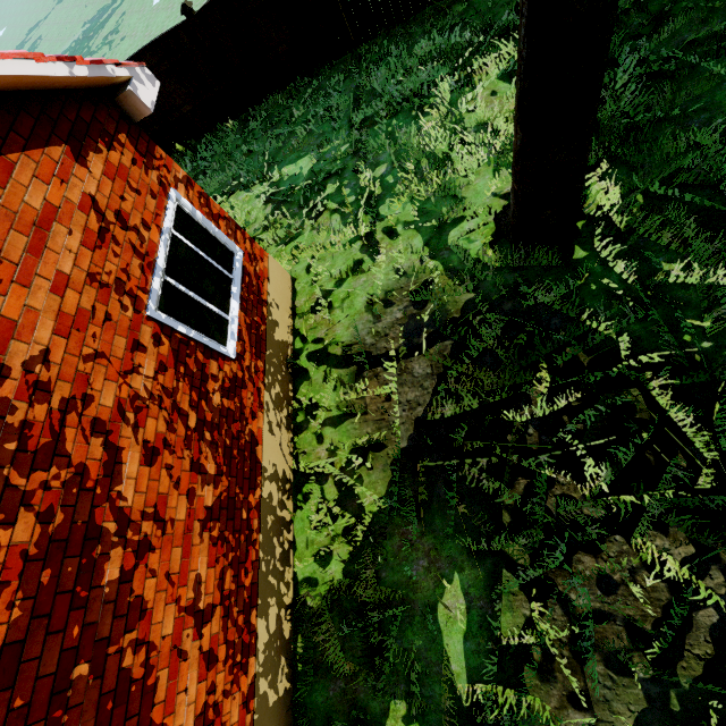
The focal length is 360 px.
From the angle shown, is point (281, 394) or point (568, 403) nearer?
point (568, 403)

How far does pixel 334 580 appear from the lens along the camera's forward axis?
198 inches

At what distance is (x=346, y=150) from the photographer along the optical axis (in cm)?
816

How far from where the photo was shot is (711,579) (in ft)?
11.8

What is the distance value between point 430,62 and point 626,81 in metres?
3.92

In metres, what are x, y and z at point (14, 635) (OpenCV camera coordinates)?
(-2.38, 1.86, 2.48)

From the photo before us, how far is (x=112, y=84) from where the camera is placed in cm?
427

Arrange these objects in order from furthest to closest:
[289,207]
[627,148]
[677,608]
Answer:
1. [289,207]
2. [627,148]
3. [677,608]

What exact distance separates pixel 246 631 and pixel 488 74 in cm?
1027

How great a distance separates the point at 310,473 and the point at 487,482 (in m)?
2.69

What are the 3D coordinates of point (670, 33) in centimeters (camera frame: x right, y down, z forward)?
(507, -543, 598)

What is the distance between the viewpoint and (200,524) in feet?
13.3

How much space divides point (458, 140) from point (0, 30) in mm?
66946

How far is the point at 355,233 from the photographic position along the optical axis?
717cm

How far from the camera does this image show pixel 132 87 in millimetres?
4266

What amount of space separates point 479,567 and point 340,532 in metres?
1.92

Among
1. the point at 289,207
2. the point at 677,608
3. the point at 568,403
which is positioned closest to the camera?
the point at 677,608

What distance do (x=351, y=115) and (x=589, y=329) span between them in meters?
7.38

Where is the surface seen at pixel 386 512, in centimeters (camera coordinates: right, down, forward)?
(32, 207, 505)

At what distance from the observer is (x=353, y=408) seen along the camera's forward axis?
5.75 metres

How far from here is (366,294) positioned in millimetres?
6582

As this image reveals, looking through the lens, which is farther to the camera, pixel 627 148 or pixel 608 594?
pixel 627 148
